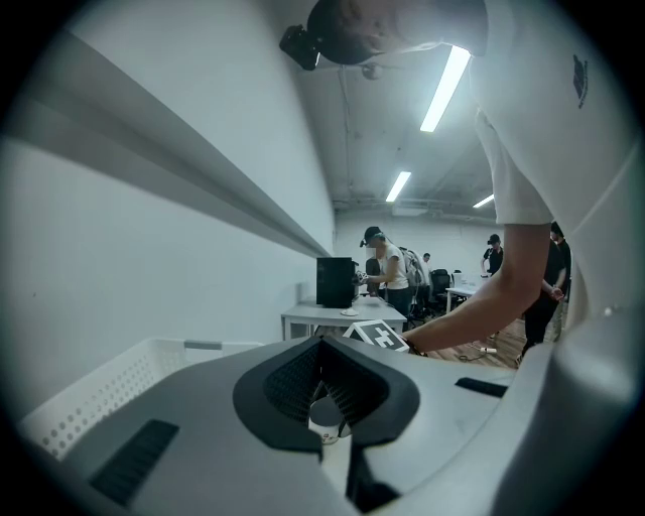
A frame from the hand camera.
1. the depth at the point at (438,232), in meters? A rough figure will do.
roughly 3.61 m
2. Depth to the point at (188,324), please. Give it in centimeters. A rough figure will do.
roughly 40 cm
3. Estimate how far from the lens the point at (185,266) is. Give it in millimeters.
roughly 411 mm
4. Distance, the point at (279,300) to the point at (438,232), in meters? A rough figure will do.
roughly 4.48 m
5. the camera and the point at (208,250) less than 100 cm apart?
yes
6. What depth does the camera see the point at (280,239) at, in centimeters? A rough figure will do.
roughly 117 cm
